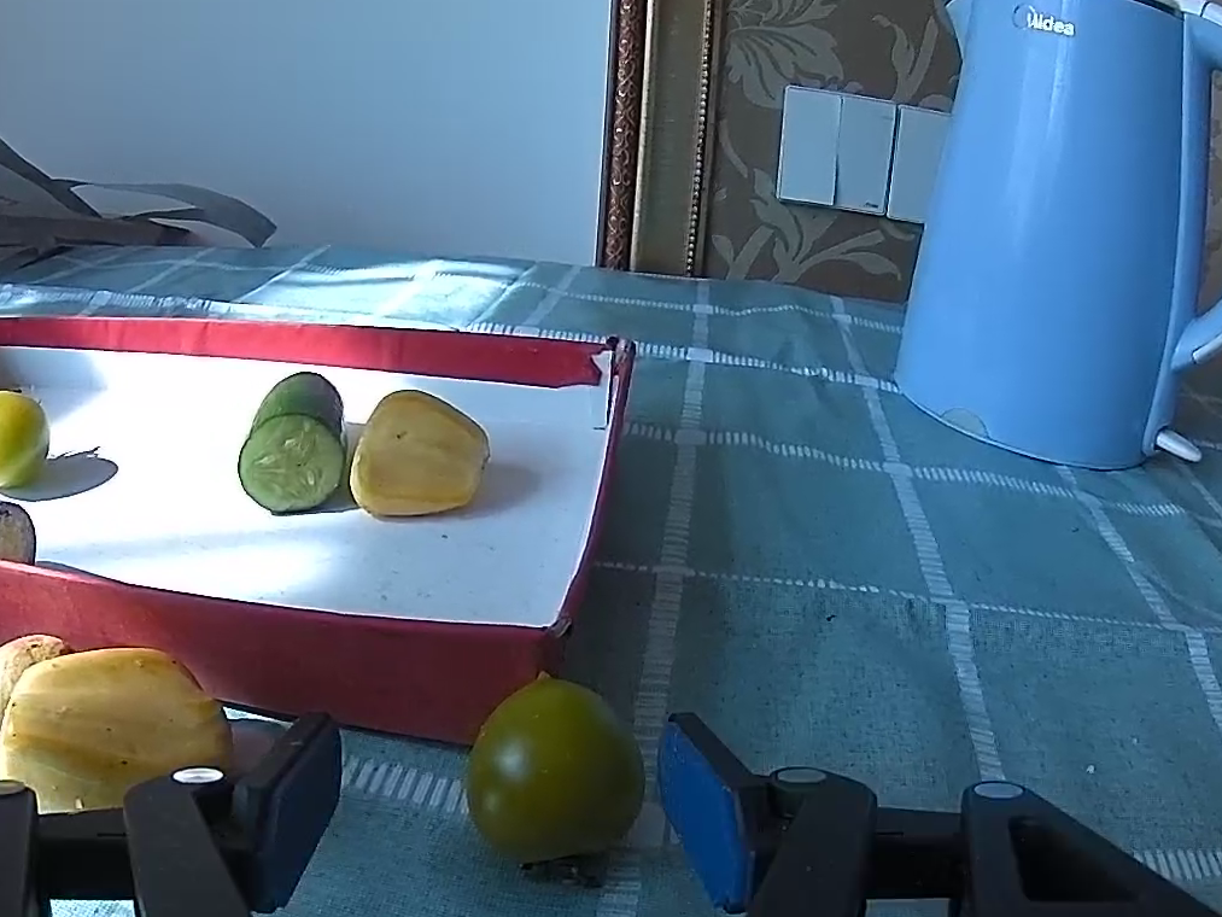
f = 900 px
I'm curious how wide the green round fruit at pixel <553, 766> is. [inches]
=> 1.3 in
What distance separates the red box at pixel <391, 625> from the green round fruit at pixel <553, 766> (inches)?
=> 1.8 in
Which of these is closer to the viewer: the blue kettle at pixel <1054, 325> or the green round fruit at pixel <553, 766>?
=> The green round fruit
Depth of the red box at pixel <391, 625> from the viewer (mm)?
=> 183 mm
